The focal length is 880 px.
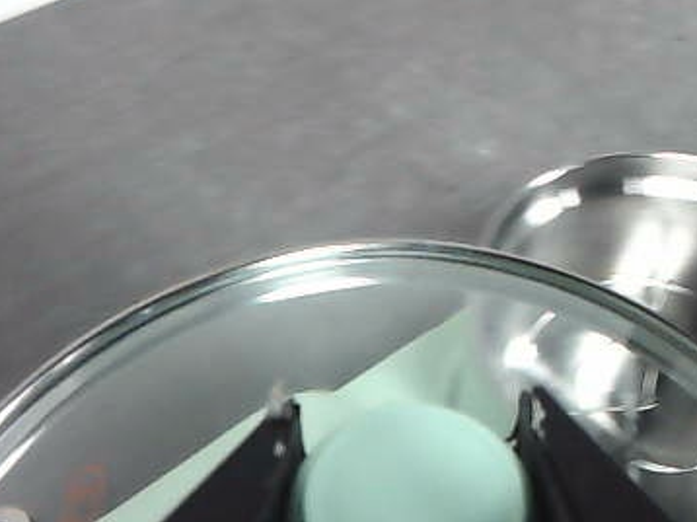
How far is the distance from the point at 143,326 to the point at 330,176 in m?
0.35

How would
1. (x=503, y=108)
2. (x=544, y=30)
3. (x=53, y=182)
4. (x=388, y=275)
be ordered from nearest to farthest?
1. (x=388, y=275)
2. (x=53, y=182)
3. (x=503, y=108)
4. (x=544, y=30)

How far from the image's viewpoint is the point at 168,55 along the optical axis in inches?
22.84

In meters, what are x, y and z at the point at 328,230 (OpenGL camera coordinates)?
(-0.011, 0.017, -0.495)

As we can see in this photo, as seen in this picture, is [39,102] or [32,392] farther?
[39,102]

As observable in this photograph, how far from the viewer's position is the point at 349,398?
0.18 metres

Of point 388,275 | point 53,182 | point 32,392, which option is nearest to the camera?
point 32,392

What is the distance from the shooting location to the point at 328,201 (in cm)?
50.7

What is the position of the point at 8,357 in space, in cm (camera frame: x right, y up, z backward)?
(-16.5, -4.6, -44.9)

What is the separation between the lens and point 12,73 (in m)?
0.57

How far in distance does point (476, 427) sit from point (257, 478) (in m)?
0.03

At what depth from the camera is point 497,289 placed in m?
0.19

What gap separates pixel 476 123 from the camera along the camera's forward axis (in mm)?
545

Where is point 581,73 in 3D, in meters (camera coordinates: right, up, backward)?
(0.155, 0.125, -0.574)

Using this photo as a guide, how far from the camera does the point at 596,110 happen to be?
554mm

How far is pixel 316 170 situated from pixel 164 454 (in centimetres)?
36.2

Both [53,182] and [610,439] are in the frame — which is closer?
[610,439]

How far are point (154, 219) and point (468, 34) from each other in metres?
0.25

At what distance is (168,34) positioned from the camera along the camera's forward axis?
0.59 metres

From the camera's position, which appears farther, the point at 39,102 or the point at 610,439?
the point at 39,102

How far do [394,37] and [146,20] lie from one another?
0.548 feet

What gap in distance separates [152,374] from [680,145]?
1.464 feet

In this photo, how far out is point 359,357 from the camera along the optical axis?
18.3 centimetres
